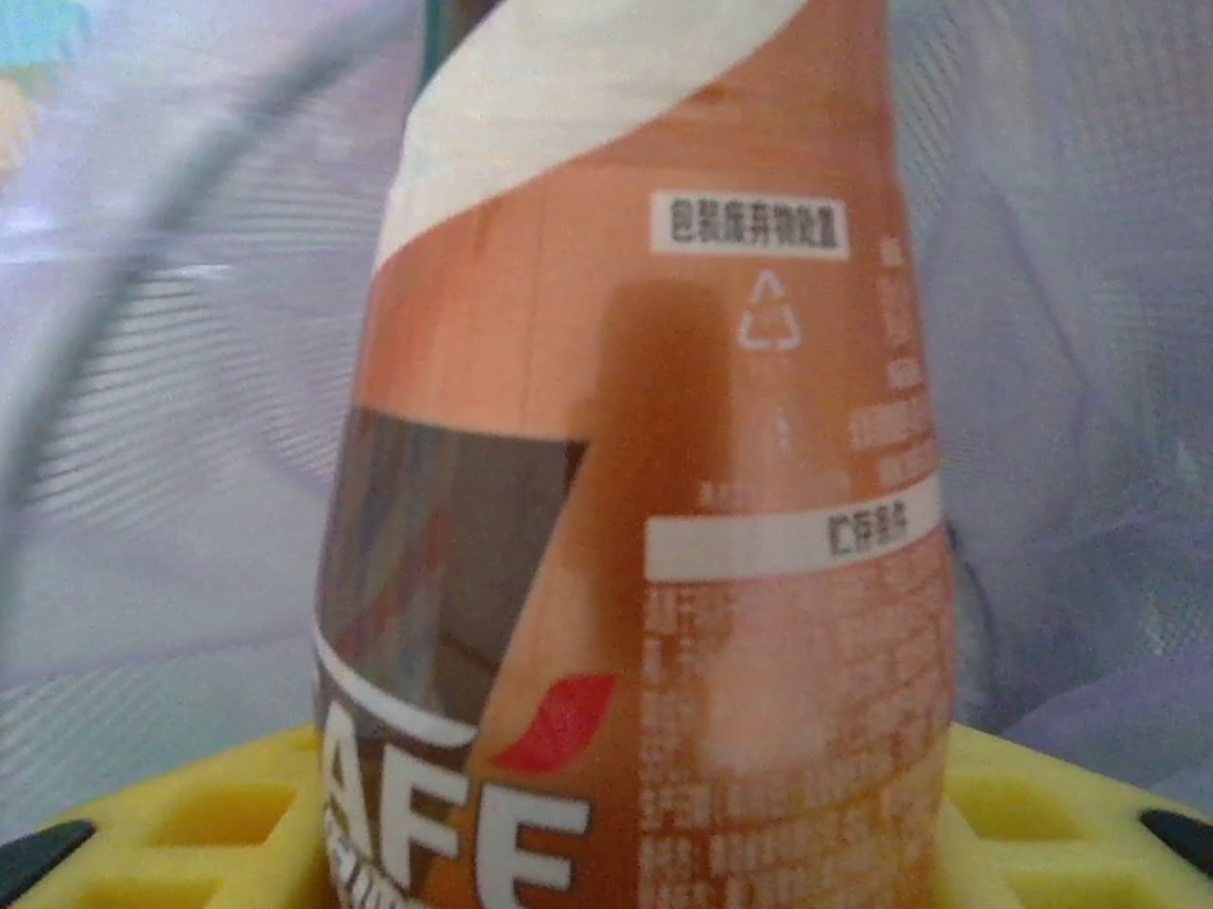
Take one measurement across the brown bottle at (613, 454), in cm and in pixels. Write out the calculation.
Physical size ≈ 4.8 cm
Edge pixels: (343, 454), (937, 454)
Apparent size = 937 − 343 = 594 px
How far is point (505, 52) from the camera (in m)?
0.055
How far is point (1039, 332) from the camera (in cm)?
18.6
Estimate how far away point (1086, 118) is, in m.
0.138
